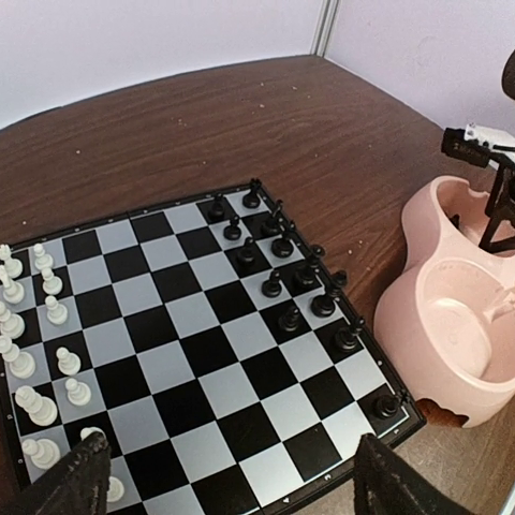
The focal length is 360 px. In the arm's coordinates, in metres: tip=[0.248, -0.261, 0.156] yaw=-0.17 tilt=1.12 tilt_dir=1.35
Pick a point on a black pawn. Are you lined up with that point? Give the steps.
Black pawn: at (233, 233)
Where the gripper would land if lowered vertically: (209, 488)
Error right in the image ≈ 0.012 m
Error up in the image ≈ 0.203 m
Image right, in the arm's axes = (cos(yaw), sin(yaw)) = (cos(-0.17), sin(-0.17)) = (0.986, -0.169)
Image up, in the arm's axes = (-sin(yaw), cos(yaw)) = (0.169, 0.986)
Move = error right * image right + error up * image up = 0.012 * (0.986, -0.169) + 0.203 * (0.169, 0.986) = (0.046, 0.198) m
Goal = tip + move = (0.248, -0.261) + (0.046, 0.198) = (0.294, -0.063) m
Distance to move = sqrt(0.046^2 + 0.198^2) = 0.203 m
Lined up (within 0.02 m)? 0.203 >= 0.02, so no
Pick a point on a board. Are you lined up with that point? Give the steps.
Board: at (227, 413)
Where the gripper would land if lowered vertically: (209, 488)
Error right in the image ≈ 0.011 m
Error up in the image ≈ 0.050 m
Image right, in the arm's axes = (cos(yaw), sin(yaw)) = (cos(-0.17), sin(-0.17)) = (0.986, -0.169)
Image up, in the arm's axes = (-sin(yaw), cos(yaw)) = (0.169, 0.986)
Move = error right * image right + error up * image up = 0.011 * (0.986, -0.169) + 0.050 * (0.169, 0.986) = (0.019, 0.047) m
Goal = tip + move = (0.248, -0.261) + (0.019, 0.047) = (0.267, -0.214) m
Distance to move = sqrt(0.019^2 + 0.047^2) = 0.051 m
Lined up (within 0.02 m)? 0.051 >= 0.02, so no
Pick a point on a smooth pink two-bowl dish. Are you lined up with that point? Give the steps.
Smooth pink two-bowl dish: at (457, 321)
Where the gripper would land if lowered vertically: (209, 488)
Error right in the image ≈ 0.232 m
Error up in the image ≈ 0.135 m
Image right, in the arm's axes = (cos(yaw), sin(yaw)) = (cos(-0.17), sin(-0.17)) = (0.986, -0.169)
Image up, in the arm's axes = (-sin(yaw), cos(yaw)) = (0.169, 0.986)
Move = error right * image right + error up * image up = 0.232 * (0.986, -0.169) + 0.135 * (0.169, 0.986) = (0.252, 0.094) m
Goal = tip + move = (0.248, -0.261) + (0.252, 0.094) = (0.500, -0.167) m
Distance to move = sqrt(0.252^2 + 0.094^2) = 0.269 m
Lined up (within 0.02 m)? 0.269 >= 0.02, so no
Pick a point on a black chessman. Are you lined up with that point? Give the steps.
Black chessman: at (252, 201)
Where the gripper would land if lowered vertically: (209, 488)
Error right in the image ≈ 0.030 m
Error up in the image ≈ 0.247 m
Image right, in the arm's axes = (cos(yaw), sin(yaw)) = (cos(-0.17), sin(-0.17)) = (0.986, -0.169)
Image up, in the arm's axes = (-sin(yaw), cos(yaw)) = (0.169, 0.986)
Move = error right * image right + error up * image up = 0.030 * (0.986, -0.169) + 0.247 * (0.169, 0.986) = (0.071, 0.238) m
Goal = tip + move = (0.248, -0.261) + (0.071, 0.238) = (0.319, -0.023) m
Distance to move = sqrt(0.071^2 + 0.238^2) = 0.248 m
Lined up (within 0.02 m)? 0.248 >= 0.02, so no
